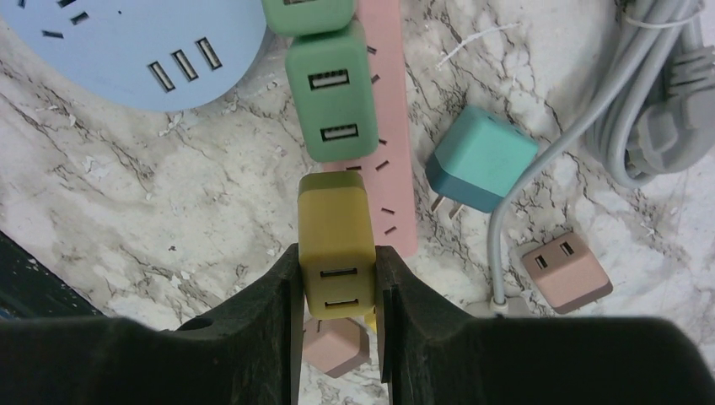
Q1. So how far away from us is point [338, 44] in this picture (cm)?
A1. I'd estimate 10.8cm.

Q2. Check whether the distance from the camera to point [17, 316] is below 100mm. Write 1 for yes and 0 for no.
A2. 0

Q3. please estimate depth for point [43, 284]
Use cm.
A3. Maybe 26.2cm.

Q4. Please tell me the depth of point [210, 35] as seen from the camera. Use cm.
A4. 14.6cm, roughly.

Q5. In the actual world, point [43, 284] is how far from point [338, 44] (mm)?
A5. The distance is about 291mm.

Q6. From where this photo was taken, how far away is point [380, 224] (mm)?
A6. The camera is 204mm from point [380, 224].

